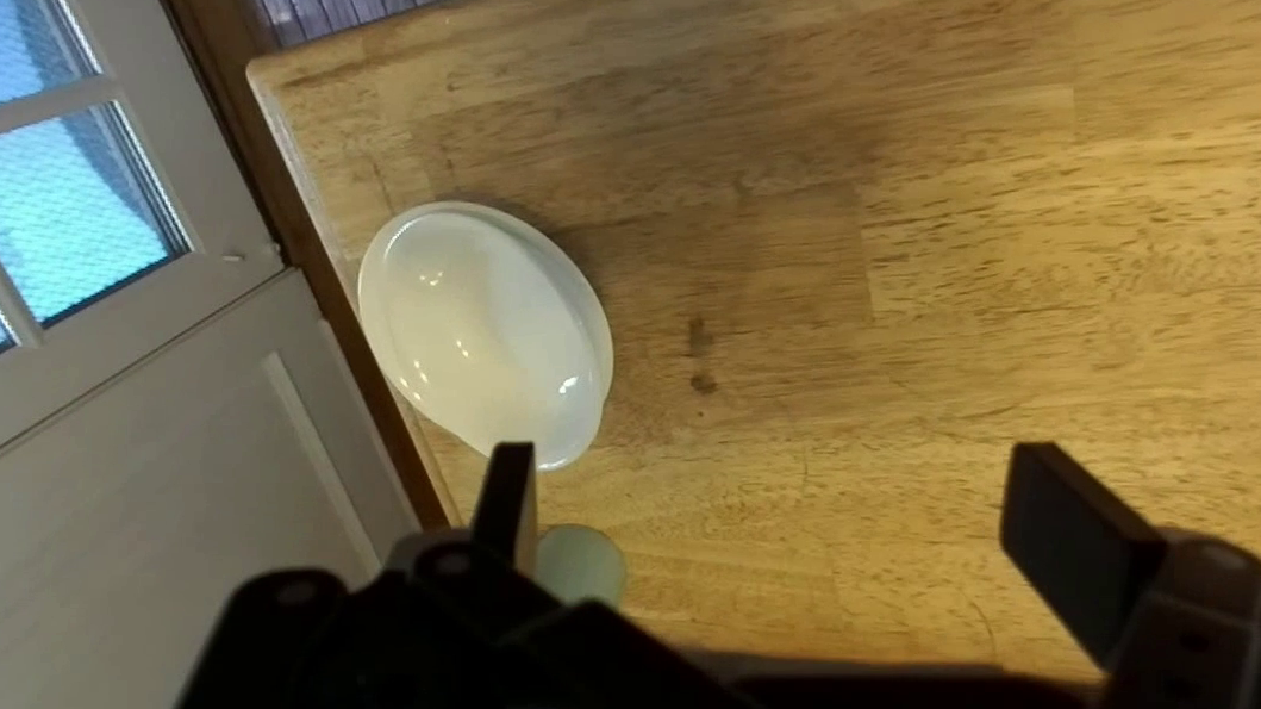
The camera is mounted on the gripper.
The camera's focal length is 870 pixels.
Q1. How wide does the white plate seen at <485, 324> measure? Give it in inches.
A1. 5.3

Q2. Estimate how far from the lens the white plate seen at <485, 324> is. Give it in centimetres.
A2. 44.9

